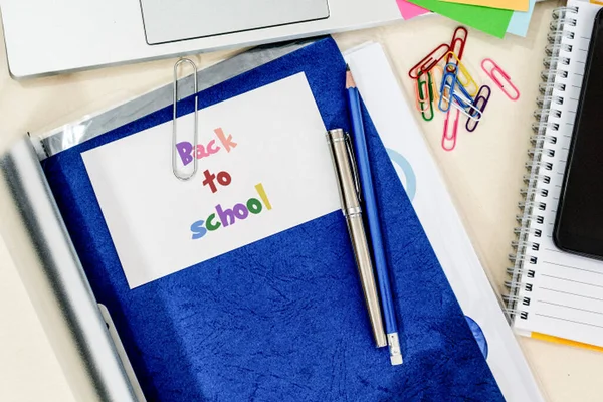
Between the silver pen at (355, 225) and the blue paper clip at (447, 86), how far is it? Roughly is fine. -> 111 millimeters.
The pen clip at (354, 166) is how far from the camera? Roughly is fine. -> 603 millimeters.
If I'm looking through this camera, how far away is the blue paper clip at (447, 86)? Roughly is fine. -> 623 millimeters.
